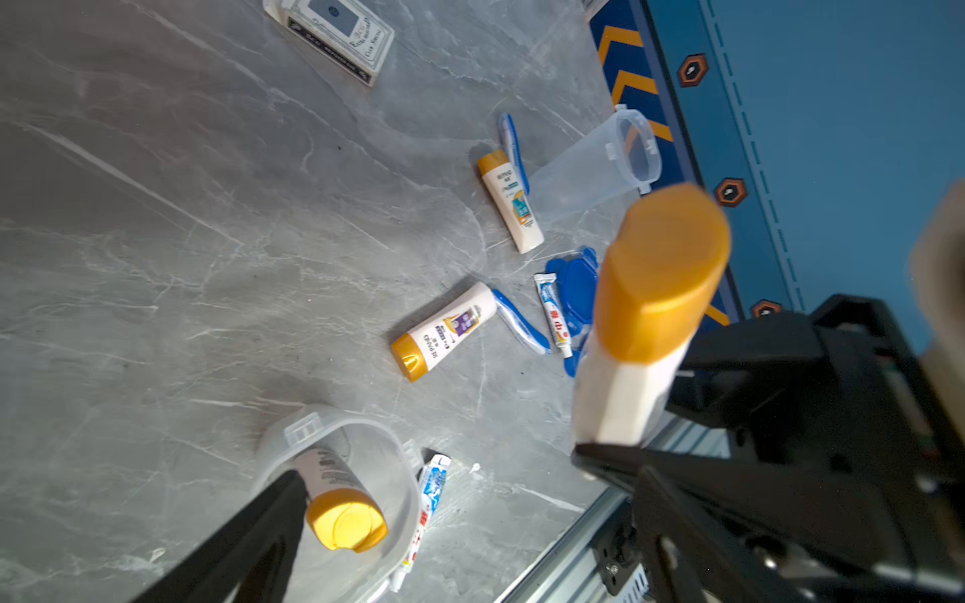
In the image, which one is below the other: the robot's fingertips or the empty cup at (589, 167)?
In the image, the robot's fingertips are below the empty cup at (589, 167).
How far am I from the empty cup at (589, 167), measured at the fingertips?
Something like 13.7 in.
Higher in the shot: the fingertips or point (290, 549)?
In the shot, the fingertips appear higher than point (290, 549).
